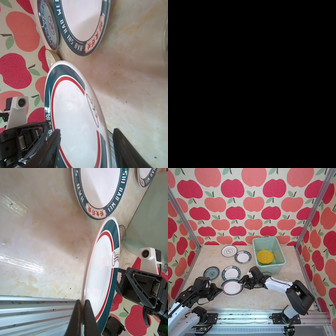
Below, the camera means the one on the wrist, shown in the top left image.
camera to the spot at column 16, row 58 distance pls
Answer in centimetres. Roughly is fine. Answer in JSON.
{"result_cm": 52}
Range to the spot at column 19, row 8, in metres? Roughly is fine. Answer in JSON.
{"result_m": 0.48}
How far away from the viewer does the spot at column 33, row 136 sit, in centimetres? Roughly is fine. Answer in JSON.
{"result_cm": 23}
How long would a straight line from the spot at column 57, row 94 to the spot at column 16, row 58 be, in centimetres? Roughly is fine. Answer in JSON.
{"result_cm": 49}
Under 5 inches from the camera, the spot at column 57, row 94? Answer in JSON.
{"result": false}
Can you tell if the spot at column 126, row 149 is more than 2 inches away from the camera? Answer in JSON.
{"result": true}
